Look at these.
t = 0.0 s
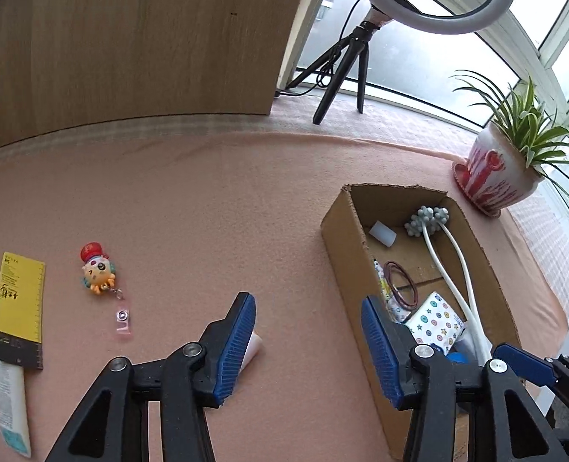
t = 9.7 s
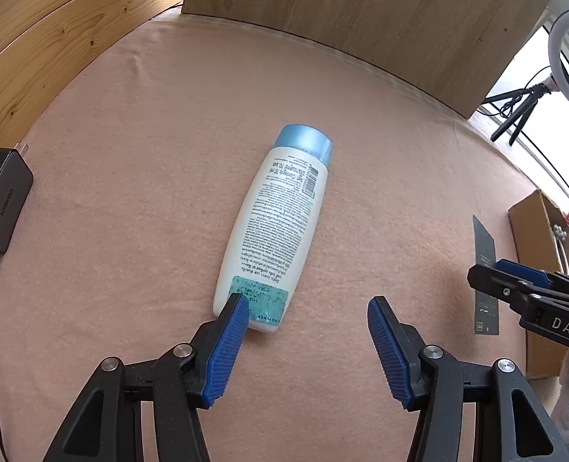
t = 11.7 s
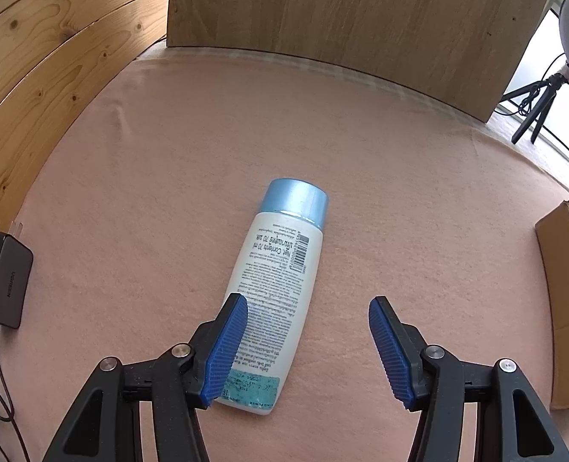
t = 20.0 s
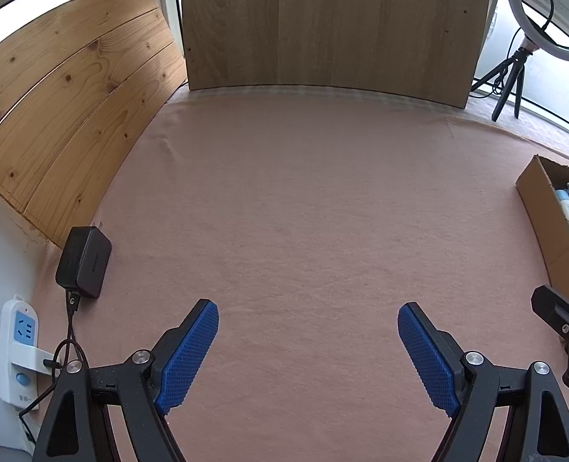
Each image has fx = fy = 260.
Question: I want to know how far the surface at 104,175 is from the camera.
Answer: 288 mm

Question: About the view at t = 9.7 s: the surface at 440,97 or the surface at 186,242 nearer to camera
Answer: the surface at 186,242

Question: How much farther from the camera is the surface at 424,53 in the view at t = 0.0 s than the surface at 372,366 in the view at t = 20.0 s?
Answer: 294 mm

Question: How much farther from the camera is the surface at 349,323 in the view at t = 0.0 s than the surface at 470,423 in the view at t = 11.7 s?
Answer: 97 mm

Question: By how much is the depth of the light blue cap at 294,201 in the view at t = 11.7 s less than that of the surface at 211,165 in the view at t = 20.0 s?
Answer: 143 mm

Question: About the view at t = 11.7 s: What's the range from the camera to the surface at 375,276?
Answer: 175 mm

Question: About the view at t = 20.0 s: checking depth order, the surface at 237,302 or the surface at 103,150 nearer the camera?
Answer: the surface at 237,302

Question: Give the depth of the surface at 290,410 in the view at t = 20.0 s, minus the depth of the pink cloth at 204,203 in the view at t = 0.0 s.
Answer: -92 mm

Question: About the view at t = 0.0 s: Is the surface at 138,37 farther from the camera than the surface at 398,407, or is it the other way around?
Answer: the surface at 138,37

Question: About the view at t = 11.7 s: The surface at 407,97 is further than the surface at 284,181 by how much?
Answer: 134 mm

